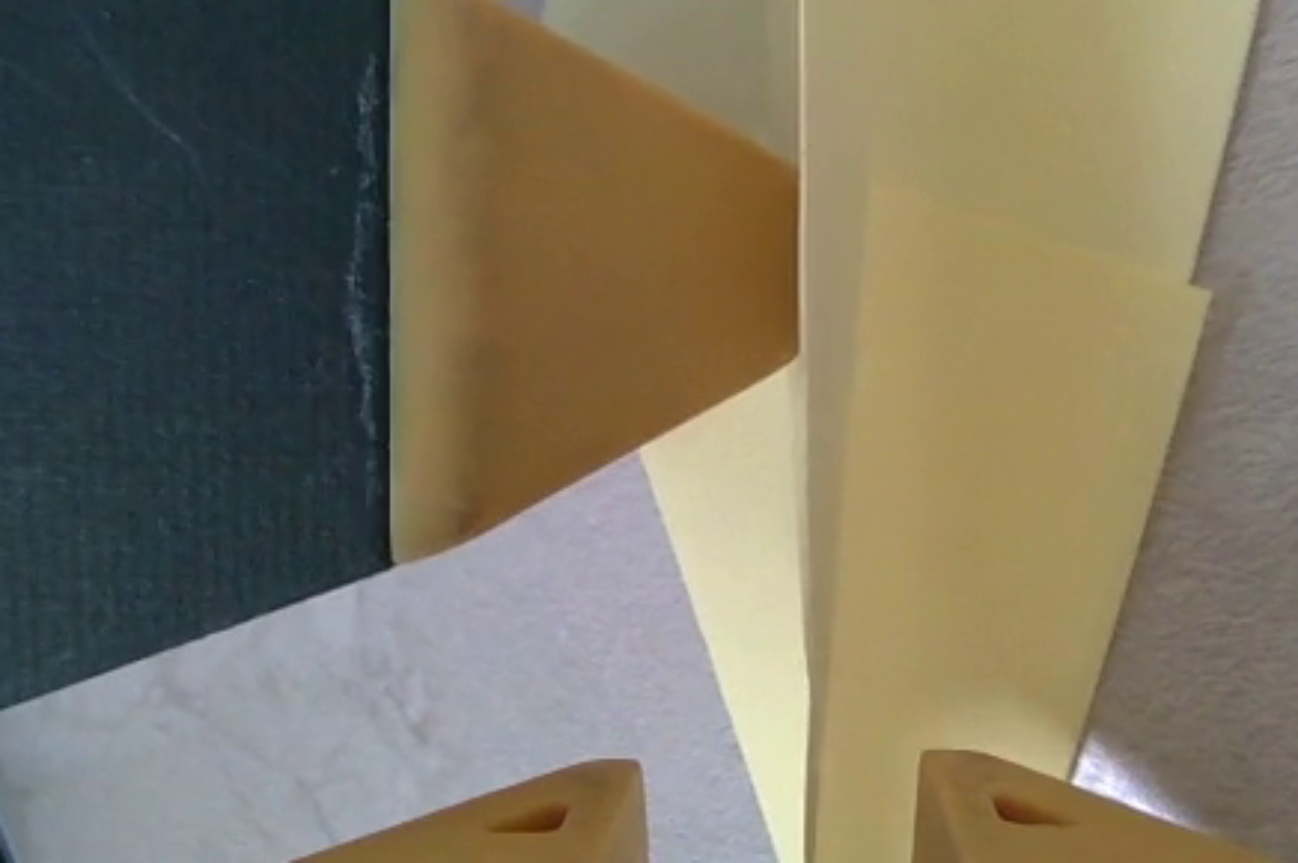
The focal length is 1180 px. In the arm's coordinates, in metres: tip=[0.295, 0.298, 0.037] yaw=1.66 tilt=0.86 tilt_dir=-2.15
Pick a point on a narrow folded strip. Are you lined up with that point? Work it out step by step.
Narrow folded strip: pixel (1022, 129)
Where the gripper would land if it went straight down: (970, 739)
Gap right in the picture ≈ 0.007 m
Gap up in the picture ≈ 0.058 m
Picture right, in the arm's axes = (cos(yaw), sin(yaw)) = (cos(1.66), sin(1.66)) = (-0.089, 0.996)
Picture up, in the arm's axes = (-sin(yaw), cos(yaw)) = (-0.996, -0.089)
Move = gap right × picture right + gap up × picture up = 0.007 × (-0.089, 0.996) + 0.058 × (-0.996, -0.089) = (-0.058, 0.002) m
Target = tip + move = (0.295, 0.298) + (-0.058, 0.002) = (0.237, 0.300) m
Length of the move = √((-0.058)² + 0.002²) = 0.058 m
Lined up (within 0.02 m)? 0.058 ≥ 0.02, so no
